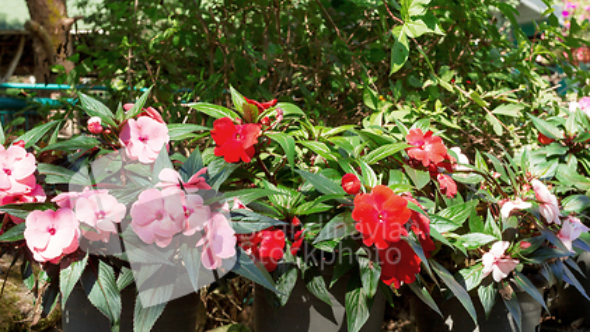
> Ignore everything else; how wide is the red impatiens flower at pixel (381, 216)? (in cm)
I'd estimate 6.3 cm.
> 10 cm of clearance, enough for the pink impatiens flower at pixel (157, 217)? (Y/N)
Y
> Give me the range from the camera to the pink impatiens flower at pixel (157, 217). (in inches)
30.3 in from the camera.
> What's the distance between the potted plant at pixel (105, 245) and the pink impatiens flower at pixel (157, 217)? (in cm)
About 8.1 cm.
